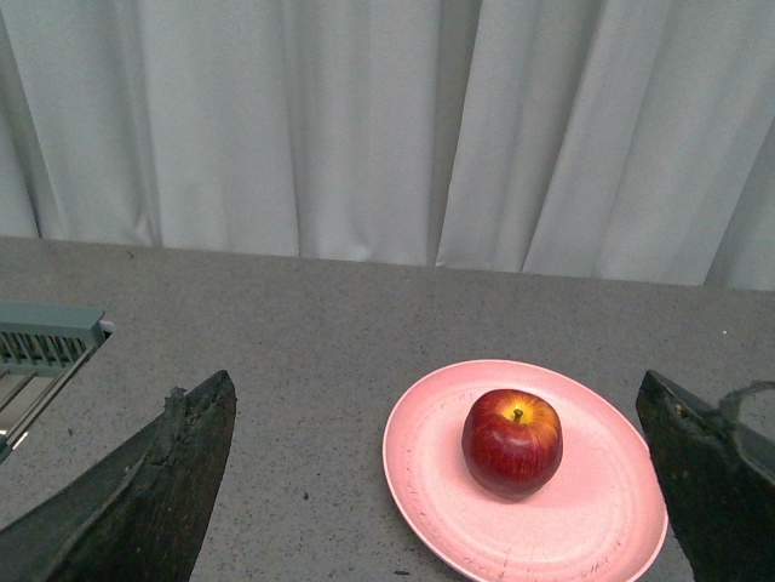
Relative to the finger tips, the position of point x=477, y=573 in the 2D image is lower.
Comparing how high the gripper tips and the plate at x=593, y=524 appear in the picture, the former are higher.
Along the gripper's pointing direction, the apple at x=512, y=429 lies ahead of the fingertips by 18 centimetres.
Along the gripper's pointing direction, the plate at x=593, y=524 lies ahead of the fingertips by 15 centimetres.
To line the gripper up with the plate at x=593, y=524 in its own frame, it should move 15 centimetres to the right and 27 centimetres down.
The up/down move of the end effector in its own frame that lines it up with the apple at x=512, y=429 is 20 centimetres down.
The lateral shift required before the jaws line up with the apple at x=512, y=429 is 8 centimetres to the right.
